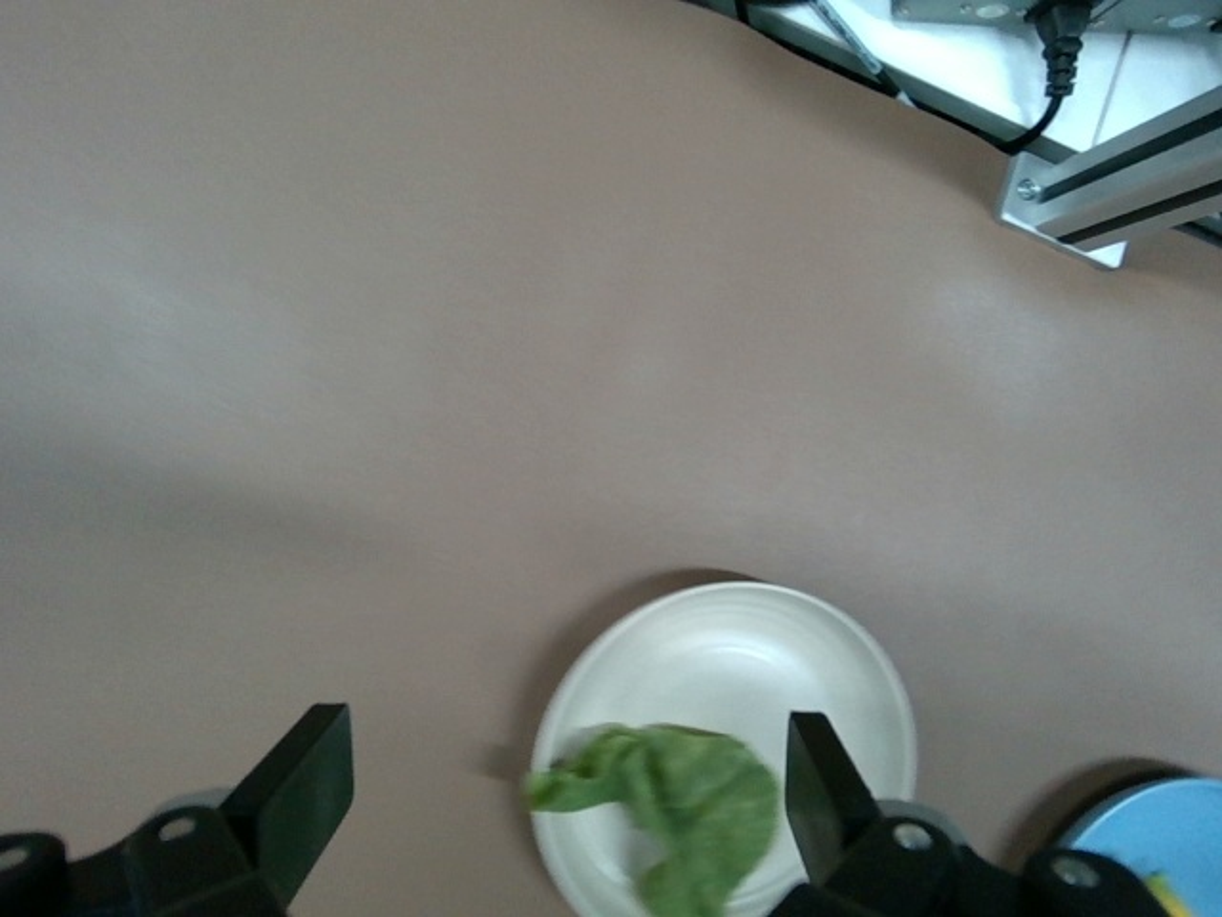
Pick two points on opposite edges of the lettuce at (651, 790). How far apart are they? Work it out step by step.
Physical span ≈ 11.3 cm
Edges: (587, 735), (748, 873)
Apparent span = √((748 - 587)² + (873 - 735)²) = 212 px
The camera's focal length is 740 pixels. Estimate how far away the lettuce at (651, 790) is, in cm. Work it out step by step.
Depth = focal length × physical span / apparent span = 740 × 11.3 / 212 = 39.4 cm
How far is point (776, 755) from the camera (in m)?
0.391
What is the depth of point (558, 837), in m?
0.360
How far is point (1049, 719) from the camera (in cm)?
42.7
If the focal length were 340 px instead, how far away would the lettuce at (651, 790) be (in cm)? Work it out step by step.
Depth = focal length × physical span / apparent span = 340 × 11.3 / 212 = 18.1 cm
